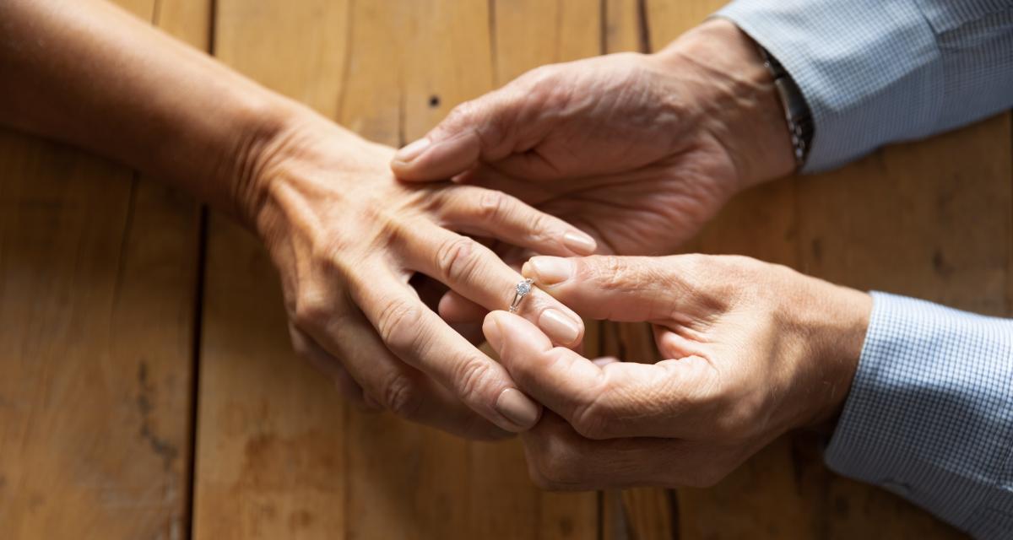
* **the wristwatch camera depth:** 43.9 cm.
